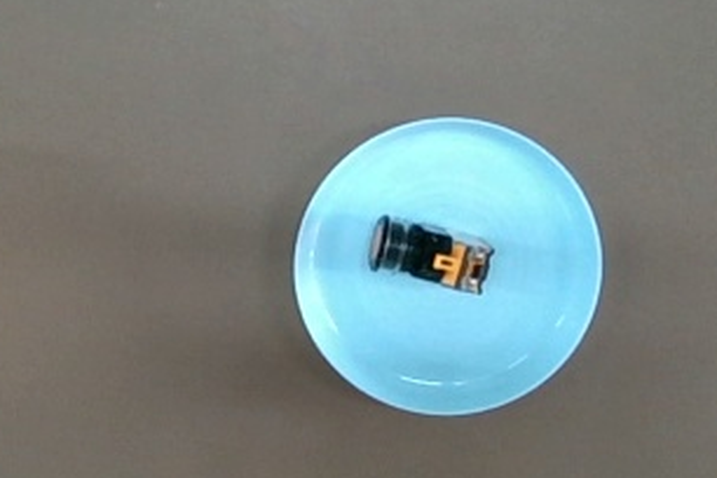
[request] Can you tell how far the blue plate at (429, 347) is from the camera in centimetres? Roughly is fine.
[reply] 57 cm
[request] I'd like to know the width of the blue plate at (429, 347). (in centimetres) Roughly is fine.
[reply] 18 cm
